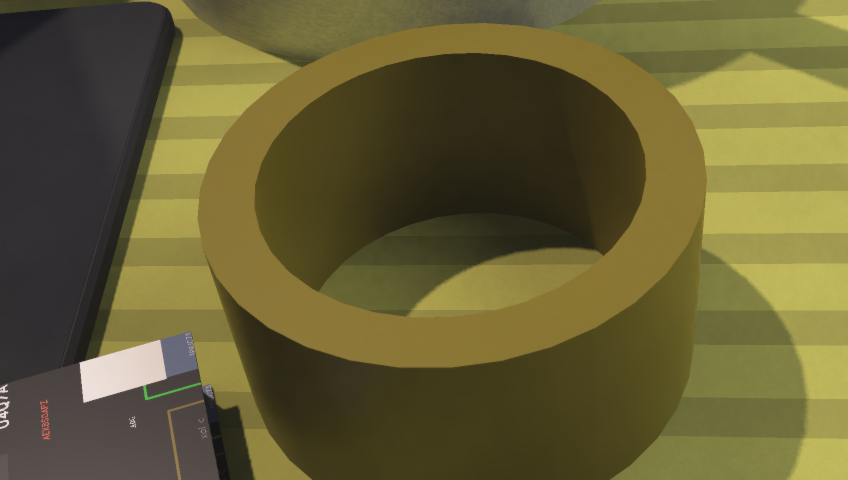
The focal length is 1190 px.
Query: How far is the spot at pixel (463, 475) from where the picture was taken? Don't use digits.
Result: Two hundred eighteen millimetres
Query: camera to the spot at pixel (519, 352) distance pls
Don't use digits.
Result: One hundred ninety-seven millimetres
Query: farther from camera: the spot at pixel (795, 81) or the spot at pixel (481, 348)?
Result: The spot at pixel (795, 81)
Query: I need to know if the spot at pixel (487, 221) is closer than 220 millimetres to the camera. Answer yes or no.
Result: No
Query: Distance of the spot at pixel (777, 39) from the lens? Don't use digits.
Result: Three hundred twenty-seven millimetres
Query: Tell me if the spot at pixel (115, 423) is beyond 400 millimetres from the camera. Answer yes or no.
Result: No
